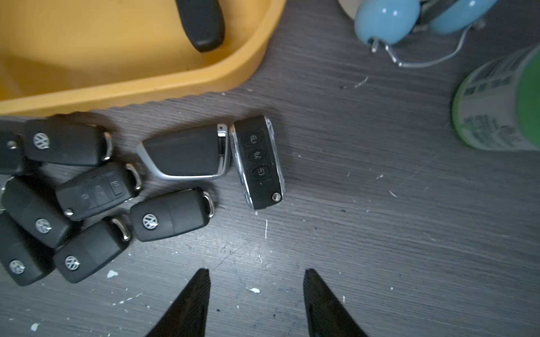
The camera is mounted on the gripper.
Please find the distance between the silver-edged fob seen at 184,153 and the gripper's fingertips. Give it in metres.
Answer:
Approx. 0.106m.
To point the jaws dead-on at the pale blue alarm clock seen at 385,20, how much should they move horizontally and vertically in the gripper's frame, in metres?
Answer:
Right by 0.070m and up by 0.111m.
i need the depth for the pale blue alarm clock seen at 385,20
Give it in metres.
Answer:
Approx. 0.108m.
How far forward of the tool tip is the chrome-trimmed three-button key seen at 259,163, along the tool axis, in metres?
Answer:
Approx. 0.068m.
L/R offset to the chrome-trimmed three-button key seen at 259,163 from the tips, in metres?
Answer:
Left by 0.004m.
